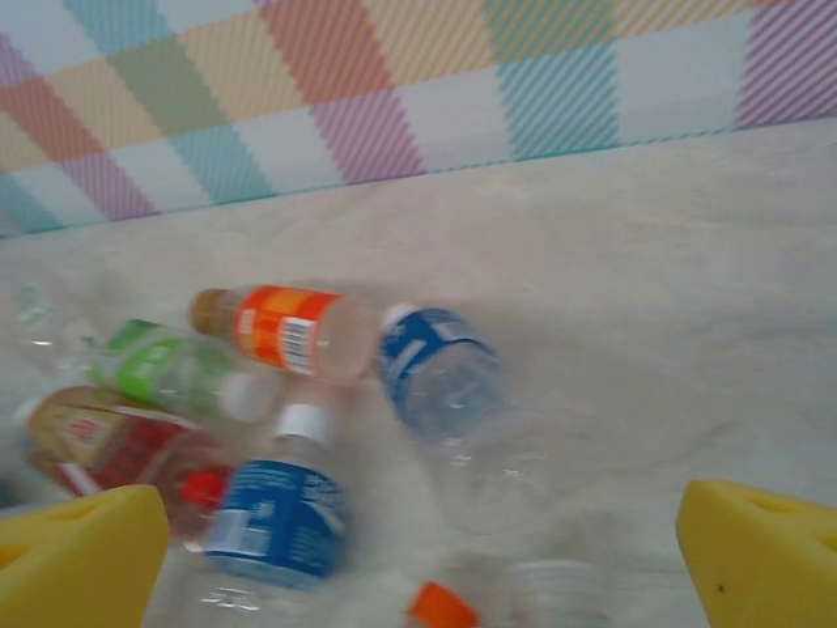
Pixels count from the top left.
> Would moving the blue-labelled bottle @ [432, 373] rightward in the camera view bring it horizontally closer to the orange-labelled bottle @ [281, 327]?
No.
> If the camera were pointing due south, would the orange-labelled bottle @ [281, 327] be west or east of the blue-labelled bottle @ [432, 373]?
East.
